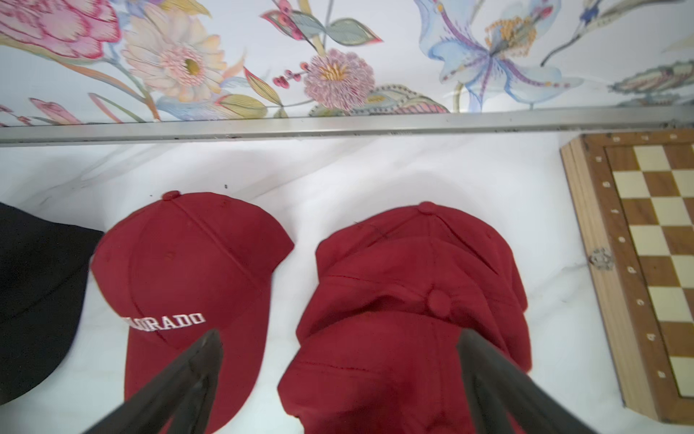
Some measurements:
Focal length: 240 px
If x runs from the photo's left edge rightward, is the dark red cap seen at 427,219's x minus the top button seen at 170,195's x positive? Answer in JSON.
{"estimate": "yes"}
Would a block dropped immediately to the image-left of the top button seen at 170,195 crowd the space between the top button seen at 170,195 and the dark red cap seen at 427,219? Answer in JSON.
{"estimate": "no"}
